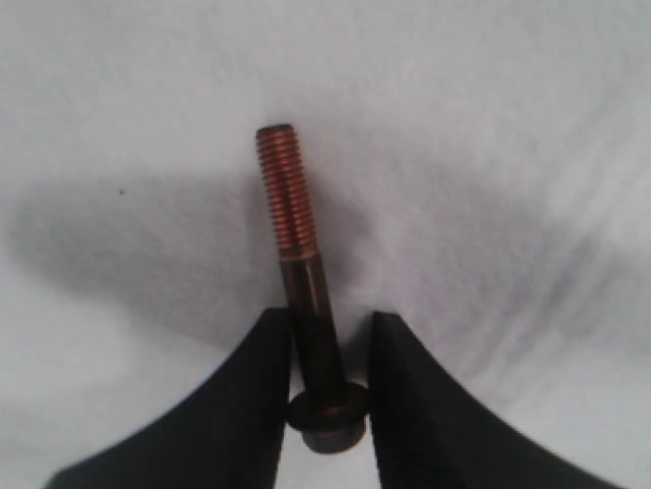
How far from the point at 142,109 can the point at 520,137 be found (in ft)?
0.27

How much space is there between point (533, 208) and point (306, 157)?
0.05 metres

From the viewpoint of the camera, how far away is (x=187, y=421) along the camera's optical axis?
0.244 ft

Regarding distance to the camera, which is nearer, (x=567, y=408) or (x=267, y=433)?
(x=267, y=433)

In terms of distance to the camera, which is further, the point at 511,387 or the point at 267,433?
the point at 511,387

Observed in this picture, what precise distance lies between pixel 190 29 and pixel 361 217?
2.17 inches

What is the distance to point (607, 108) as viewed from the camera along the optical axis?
105 millimetres

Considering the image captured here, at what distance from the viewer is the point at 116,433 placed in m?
0.14

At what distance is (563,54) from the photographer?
10.3 cm

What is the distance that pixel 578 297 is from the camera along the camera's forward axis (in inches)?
4.53

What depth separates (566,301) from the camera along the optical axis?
116mm

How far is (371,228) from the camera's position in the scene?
115mm

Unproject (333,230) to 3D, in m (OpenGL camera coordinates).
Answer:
(0.002, -0.002, -0.116)

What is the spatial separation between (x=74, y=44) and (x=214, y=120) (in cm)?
3.4

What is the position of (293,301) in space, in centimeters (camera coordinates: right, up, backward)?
(-0.7, -1.8, -11.3)

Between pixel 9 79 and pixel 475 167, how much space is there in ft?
0.35

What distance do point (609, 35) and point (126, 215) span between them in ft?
0.37

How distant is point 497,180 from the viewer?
0.11 metres

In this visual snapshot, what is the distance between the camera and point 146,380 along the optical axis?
5.12 inches

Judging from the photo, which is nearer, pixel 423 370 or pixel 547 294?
pixel 423 370

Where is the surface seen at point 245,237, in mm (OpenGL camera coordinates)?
(-19, -4, -119)
